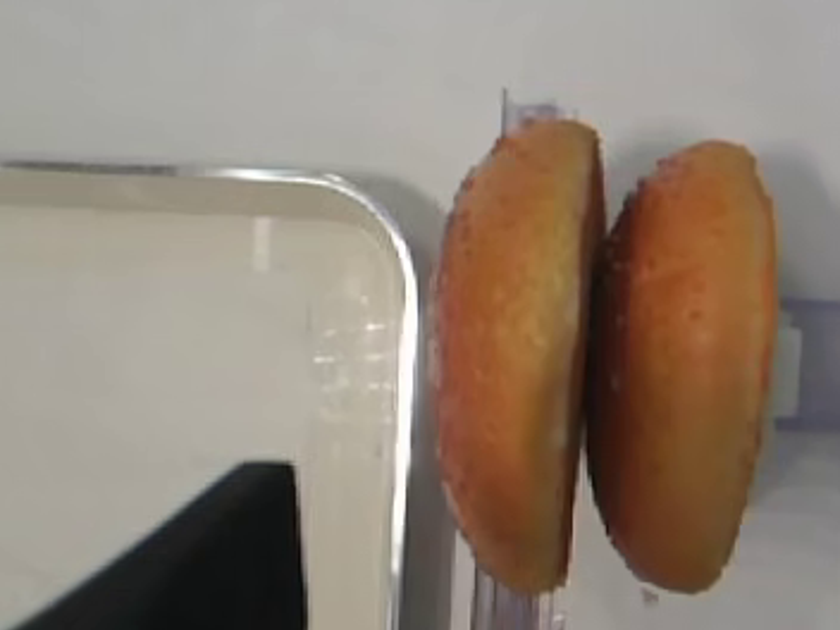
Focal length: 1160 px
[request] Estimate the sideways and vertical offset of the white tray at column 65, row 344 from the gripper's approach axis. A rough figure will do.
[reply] Left 14 centimetres, down 6 centimetres
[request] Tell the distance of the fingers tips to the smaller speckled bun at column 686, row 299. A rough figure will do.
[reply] 9 centimetres
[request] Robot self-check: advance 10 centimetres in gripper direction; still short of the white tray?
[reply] Yes
